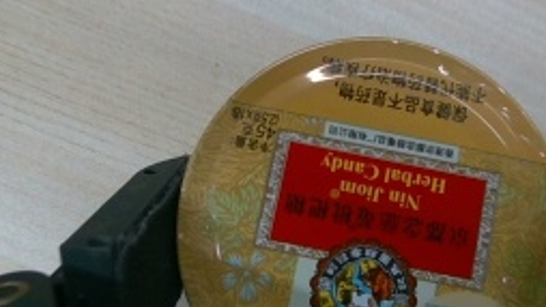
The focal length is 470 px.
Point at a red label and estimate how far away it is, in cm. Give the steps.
Position in the image: (353, 196)
Endpoints: (281, 190), (477, 229)
Span in pixels = √((477 - 281)² + (229 - 190)²) = 200 px
True span ≈ 3.0 cm
Depth = focal length · true span / span in pixels = 470 · 3.0 / 200 = 7.0 cm
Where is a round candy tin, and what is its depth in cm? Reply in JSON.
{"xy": [372, 226], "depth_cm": 6.9}
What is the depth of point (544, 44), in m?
0.114
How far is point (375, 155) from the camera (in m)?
0.071
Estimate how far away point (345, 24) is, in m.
0.112
